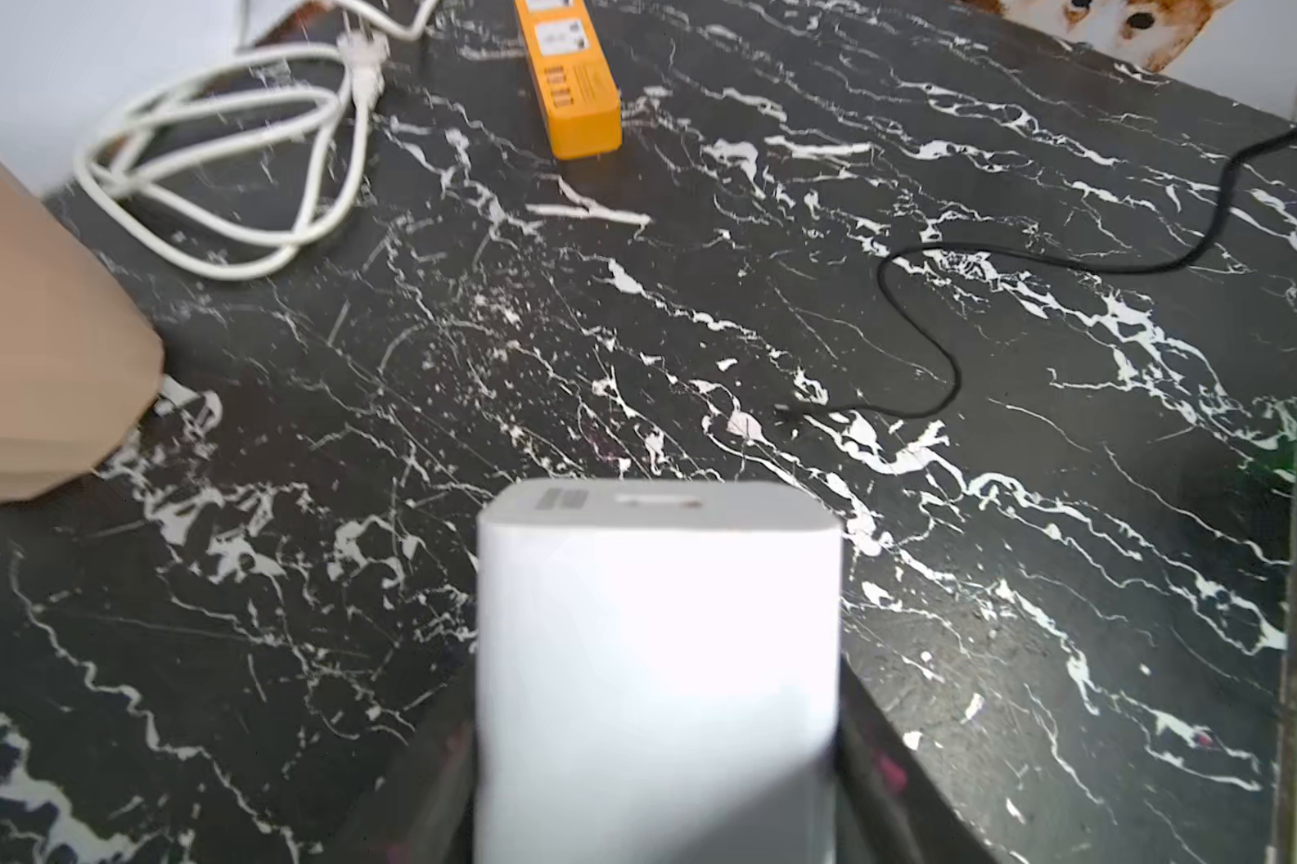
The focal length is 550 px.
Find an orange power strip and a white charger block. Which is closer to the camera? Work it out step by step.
Orange power strip: pixel (578, 98), depth ≈ 35.8 cm
White charger block: pixel (677, 770), depth ≈ 6.4 cm
Depths: 6.4 < 35.8
Closer: white charger block
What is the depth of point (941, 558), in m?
0.259
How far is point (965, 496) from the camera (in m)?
0.273
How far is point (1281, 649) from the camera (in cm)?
24.5
